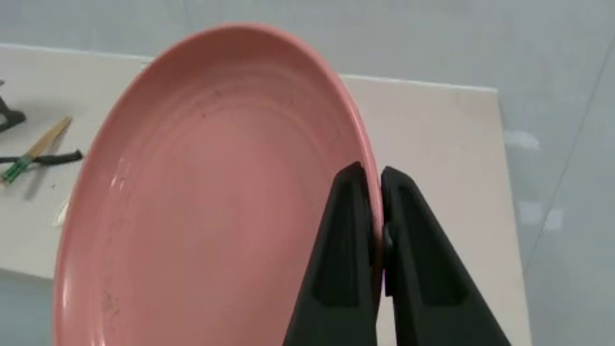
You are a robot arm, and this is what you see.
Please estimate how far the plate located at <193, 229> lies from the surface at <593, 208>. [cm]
~94.1 centimetres.

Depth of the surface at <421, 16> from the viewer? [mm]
~732 millimetres.

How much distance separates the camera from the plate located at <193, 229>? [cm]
~17.3 centimetres.

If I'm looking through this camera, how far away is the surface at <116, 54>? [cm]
~99.2 centimetres.

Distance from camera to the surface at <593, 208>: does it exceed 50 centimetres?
Yes.

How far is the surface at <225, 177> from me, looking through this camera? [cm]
~16.8 centimetres.

